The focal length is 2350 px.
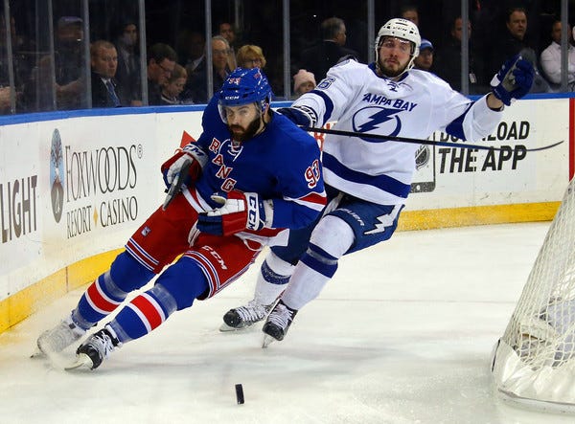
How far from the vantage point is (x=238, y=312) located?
28.2 ft

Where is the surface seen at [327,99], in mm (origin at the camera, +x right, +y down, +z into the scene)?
(137, -390, 8117)

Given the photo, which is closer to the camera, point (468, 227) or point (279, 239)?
point (279, 239)

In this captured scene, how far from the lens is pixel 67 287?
33.1 feet

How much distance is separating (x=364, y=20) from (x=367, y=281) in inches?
164

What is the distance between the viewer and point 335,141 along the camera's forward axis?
27.8 ft

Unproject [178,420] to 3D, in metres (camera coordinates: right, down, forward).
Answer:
(-0.29, 0.55, 6.17)

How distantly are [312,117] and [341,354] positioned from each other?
2.64 feet

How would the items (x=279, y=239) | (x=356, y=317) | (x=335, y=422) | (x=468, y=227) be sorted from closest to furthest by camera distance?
(x=335, y=422) → (x=279, y=239) → (x=356, y=317) → (x=468, y=227)

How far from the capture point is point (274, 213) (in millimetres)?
6914

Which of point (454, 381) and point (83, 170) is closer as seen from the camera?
point (454, 381)

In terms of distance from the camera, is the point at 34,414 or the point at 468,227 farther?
the point at 468,227

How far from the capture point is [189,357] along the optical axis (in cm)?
775

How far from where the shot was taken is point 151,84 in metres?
12.5

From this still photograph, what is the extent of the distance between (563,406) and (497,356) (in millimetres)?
740

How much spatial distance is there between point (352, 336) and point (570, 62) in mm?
7377

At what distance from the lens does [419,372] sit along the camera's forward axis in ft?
24.0

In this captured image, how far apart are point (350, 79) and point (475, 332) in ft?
3.45

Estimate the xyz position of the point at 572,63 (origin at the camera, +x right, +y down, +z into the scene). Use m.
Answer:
(1.89, -0.98, 15.57)

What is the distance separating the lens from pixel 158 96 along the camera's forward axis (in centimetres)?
1255

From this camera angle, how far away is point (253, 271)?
11.6m

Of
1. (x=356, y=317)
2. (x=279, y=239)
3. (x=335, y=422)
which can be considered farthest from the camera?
(x=356, y=317)

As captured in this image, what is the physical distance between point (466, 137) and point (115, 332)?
2.02 metres
